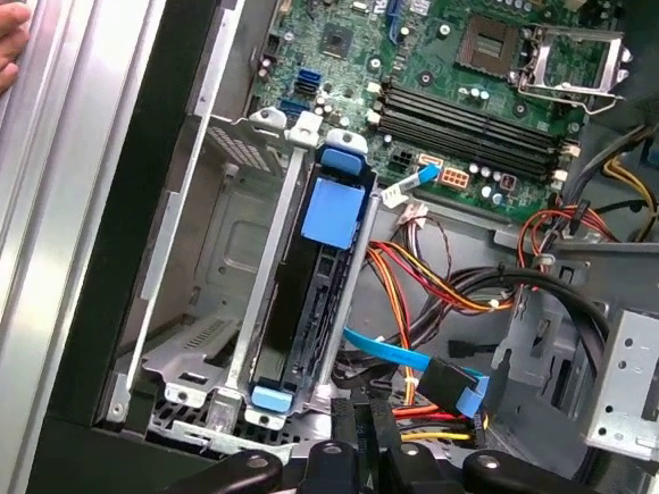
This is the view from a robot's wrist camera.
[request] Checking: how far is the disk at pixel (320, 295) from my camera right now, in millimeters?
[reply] 198 mm.
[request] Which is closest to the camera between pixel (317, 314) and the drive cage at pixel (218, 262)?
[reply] Pixel (317, 314).
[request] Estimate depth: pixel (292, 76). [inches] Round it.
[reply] 13 in.
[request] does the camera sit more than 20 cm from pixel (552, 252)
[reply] Yes.
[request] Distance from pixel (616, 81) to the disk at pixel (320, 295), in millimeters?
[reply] 273 mm.
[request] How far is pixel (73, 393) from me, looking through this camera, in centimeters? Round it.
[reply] 17 cm.
